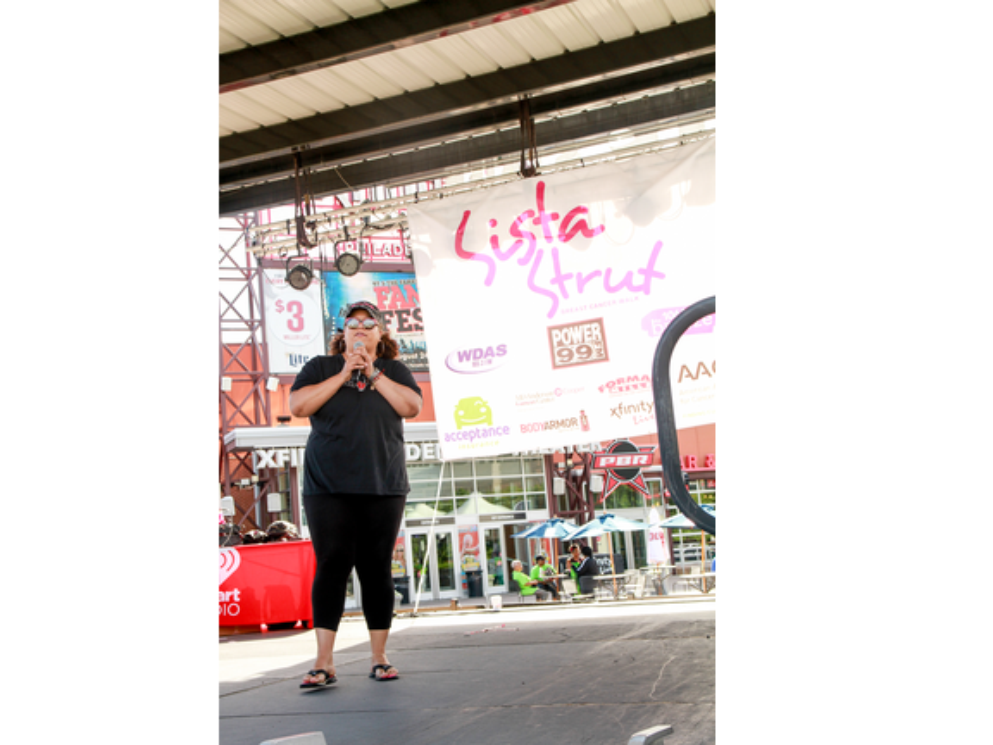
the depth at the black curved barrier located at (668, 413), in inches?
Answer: 149.8
